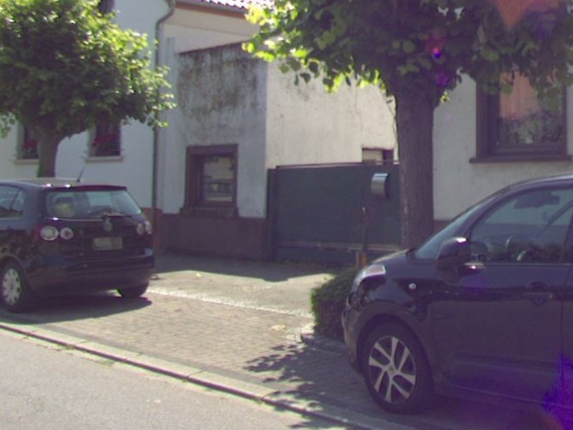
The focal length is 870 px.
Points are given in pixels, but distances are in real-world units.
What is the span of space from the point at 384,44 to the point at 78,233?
14.8 feet

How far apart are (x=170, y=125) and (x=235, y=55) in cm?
255

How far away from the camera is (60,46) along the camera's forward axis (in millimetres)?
14927

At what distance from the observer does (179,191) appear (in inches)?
727

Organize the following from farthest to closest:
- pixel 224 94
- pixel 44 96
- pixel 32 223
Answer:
1. pixel 224 94
2. pixel 44 96
3. pixel 32 223

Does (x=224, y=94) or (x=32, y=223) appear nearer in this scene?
(x=32, y=223)

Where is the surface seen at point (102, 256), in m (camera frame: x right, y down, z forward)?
(-2.14, 0.47, 11.11)

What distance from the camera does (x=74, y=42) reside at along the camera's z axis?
1542 centimetres

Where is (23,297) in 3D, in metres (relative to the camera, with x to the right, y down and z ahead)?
(-2.98, 0.91, 10.96)

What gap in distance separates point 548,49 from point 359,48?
1933mm

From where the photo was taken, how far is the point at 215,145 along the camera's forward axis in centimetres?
1745

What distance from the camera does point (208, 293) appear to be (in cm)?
1229

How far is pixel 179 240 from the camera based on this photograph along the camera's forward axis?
18264mm

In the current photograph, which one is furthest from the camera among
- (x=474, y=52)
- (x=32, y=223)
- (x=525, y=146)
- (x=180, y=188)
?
(x=180, y=188)

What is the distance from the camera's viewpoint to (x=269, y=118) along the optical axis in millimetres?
16227

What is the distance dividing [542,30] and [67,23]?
9.41 meters

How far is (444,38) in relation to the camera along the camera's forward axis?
8206 millimetres

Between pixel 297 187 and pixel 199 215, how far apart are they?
2.81 metres

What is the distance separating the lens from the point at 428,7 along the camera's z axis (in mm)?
8223

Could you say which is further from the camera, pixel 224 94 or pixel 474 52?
pixel 224 94

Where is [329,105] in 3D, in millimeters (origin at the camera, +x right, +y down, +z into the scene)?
(861, -2067, 17020)

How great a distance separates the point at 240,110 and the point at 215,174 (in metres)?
1.52
